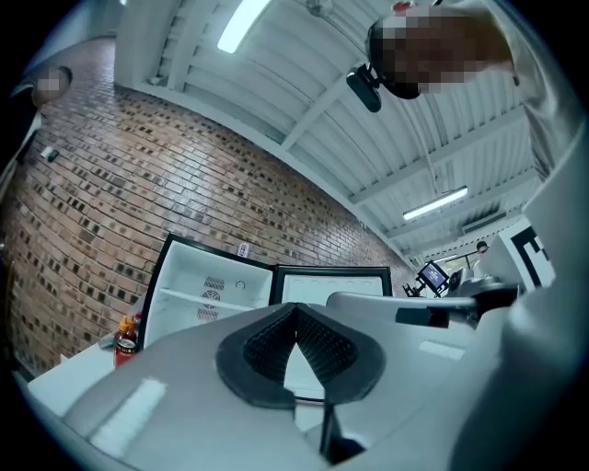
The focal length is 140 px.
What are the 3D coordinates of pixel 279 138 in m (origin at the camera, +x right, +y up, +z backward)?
(-0.190, 1.248, -1.583)

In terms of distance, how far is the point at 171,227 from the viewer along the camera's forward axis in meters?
0.62

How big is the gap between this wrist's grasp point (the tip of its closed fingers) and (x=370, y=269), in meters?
0.42

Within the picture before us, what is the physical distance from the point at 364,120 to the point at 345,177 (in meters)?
0.87

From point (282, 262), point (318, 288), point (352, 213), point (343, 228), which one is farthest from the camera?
point (352, 213)

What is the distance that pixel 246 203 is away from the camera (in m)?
0.97

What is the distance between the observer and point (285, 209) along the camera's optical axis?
1.19m

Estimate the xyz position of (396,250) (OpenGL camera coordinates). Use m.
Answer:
(2.609, -0.423, -3.052)

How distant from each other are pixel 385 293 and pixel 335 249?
1.08m

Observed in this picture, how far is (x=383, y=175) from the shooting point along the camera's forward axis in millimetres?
1825

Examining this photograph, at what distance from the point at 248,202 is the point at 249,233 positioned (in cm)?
23.9

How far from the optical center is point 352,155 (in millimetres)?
1660

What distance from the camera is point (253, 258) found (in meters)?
0.87

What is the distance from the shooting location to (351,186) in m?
2.13

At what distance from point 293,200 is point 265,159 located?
49.3 cm

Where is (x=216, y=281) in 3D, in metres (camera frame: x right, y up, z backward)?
(-0.354, -0.220, -0.568)

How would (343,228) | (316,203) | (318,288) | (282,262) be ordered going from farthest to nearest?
(343,228)
(316,203)
(282,262)
(318,288)

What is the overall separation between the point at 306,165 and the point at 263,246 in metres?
1.42

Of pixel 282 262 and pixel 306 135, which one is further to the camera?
pixel 306 135

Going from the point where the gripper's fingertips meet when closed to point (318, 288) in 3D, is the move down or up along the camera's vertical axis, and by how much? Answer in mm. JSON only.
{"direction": "down", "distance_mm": 131}

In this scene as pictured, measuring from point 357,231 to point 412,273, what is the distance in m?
3.29

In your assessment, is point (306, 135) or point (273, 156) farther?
point (306, 135)

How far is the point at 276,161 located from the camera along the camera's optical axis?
1344 millimetres

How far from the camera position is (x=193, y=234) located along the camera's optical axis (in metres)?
0.69

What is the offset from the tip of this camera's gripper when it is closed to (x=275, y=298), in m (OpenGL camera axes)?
(-0.070, -0.166, -0.333)

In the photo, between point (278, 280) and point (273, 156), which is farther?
point (273, 156)

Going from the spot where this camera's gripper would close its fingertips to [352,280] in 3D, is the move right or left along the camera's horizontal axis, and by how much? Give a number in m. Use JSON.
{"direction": "right", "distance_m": 0.188}
